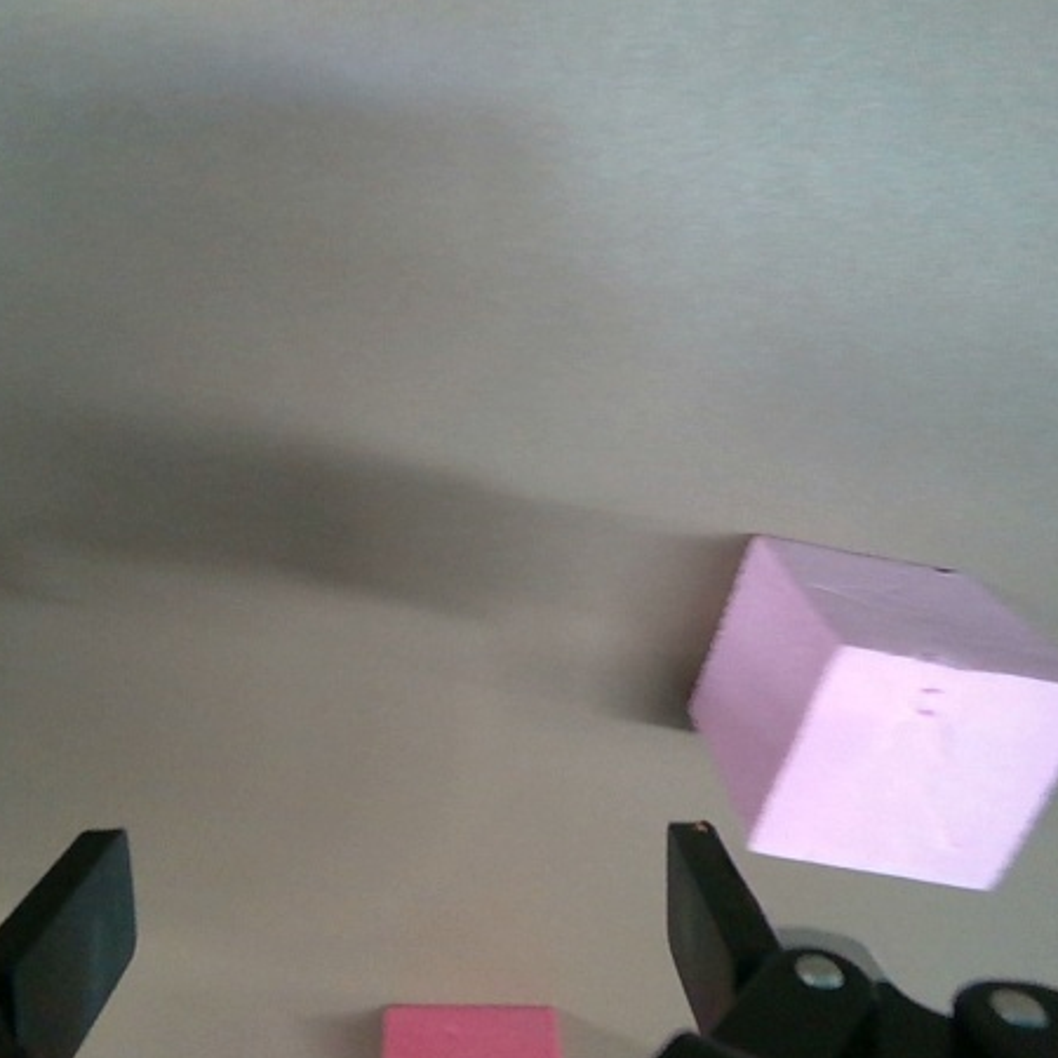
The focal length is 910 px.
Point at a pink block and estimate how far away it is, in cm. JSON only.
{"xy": [892, 725], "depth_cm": 20.5}
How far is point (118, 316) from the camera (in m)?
0.23
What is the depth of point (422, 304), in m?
0.23
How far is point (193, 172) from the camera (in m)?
0.21
